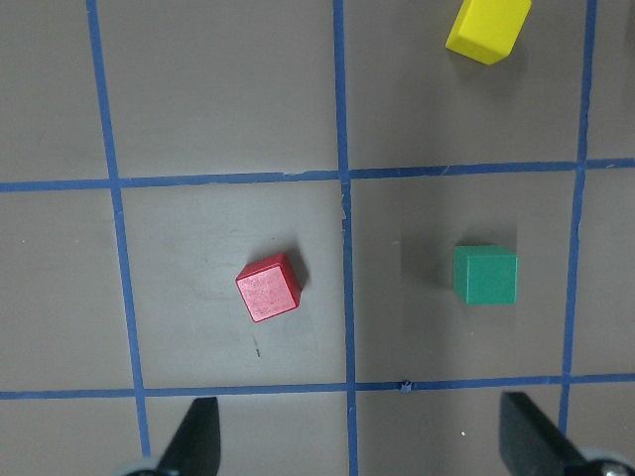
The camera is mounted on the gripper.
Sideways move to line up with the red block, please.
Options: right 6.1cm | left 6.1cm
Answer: left 6.1cm
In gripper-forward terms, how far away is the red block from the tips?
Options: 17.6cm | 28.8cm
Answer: 28.8cm
